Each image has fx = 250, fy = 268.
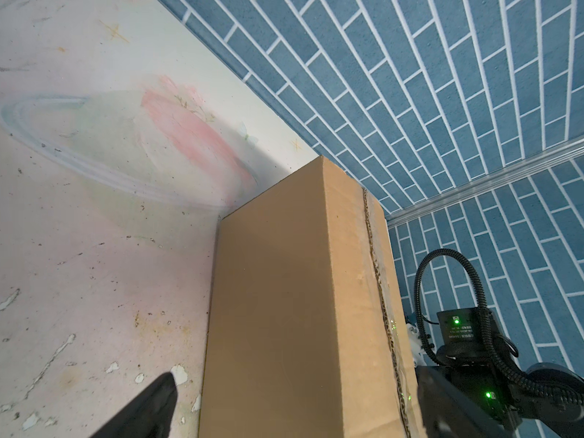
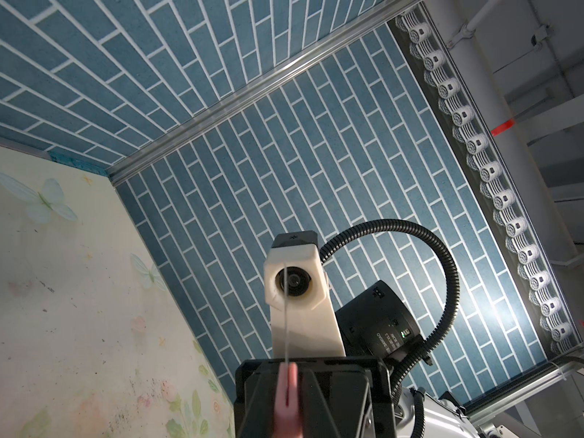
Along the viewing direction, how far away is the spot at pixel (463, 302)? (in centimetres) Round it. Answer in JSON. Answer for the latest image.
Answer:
{"result_cm": 68}
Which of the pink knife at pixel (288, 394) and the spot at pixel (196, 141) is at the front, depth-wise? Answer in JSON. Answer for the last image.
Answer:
{"result": "pink knife at pixel (288, 394)"}
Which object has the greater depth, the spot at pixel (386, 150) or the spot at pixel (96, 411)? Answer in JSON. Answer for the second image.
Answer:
{"result": "spot at pixel (386, 150)"}
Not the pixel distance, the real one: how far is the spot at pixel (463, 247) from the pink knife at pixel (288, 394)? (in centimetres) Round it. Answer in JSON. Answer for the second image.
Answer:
{"result_cm": 77}
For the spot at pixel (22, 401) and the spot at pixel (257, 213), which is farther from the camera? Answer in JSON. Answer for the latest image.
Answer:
{"result": "spot at pixel (257, 213)"}
